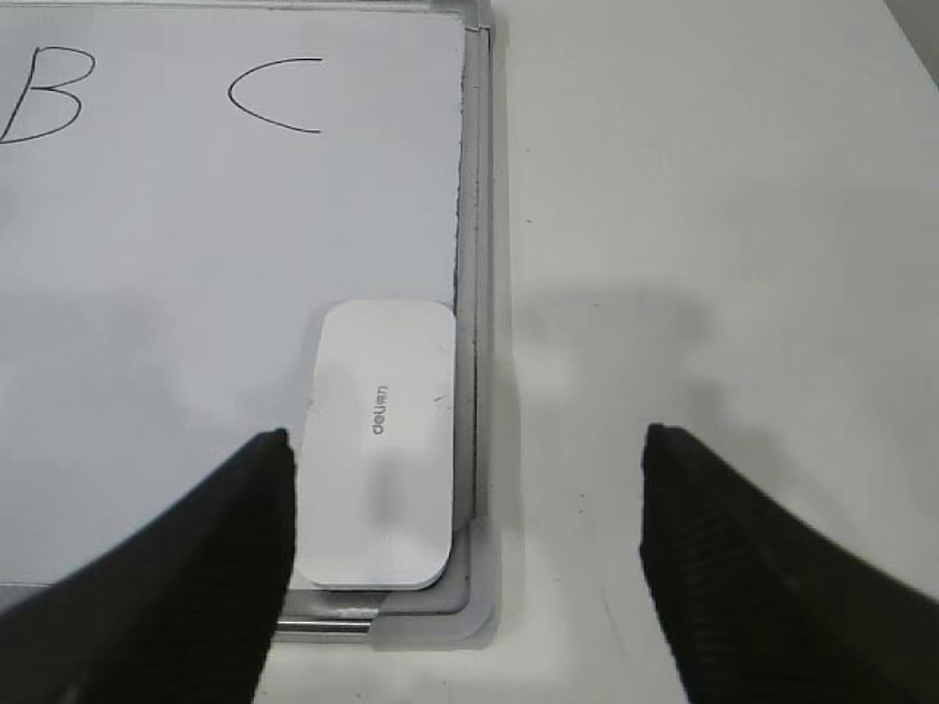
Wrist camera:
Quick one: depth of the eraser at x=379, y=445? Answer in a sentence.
In this image, the depth of the eraser at x=379, y=445 is roughly 29.3 cm.

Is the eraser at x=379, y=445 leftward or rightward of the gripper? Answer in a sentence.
To grasp the eraser at x=379, y=445, the jaws have to slide left.

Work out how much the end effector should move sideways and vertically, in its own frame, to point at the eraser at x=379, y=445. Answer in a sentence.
To center the eraser at x=379, y=445 on the tool axis, the gripper moves 3.3 cm left and 9.3 cm down.

